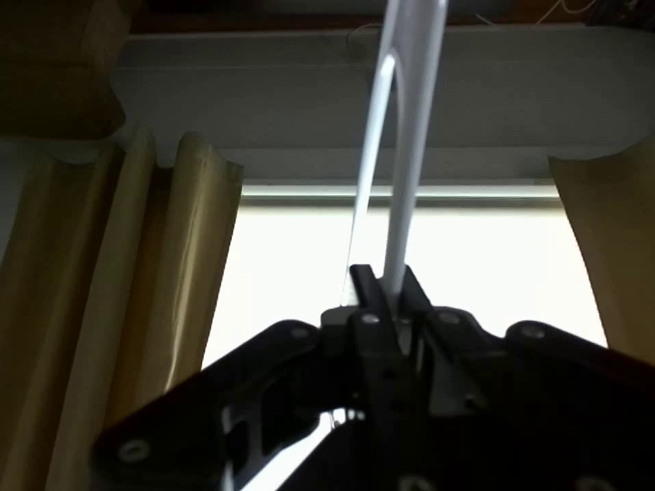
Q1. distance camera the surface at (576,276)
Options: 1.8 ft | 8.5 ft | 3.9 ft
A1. 3.9 ft

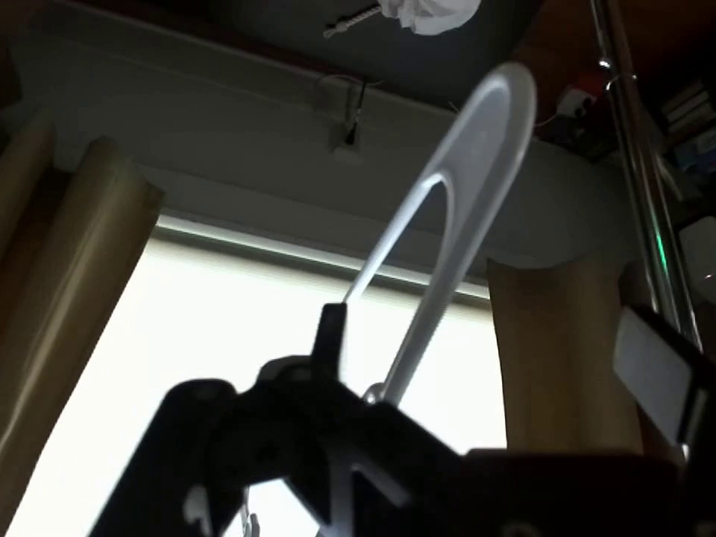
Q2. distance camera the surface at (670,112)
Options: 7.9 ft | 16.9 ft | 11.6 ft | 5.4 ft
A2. 5.4 ft

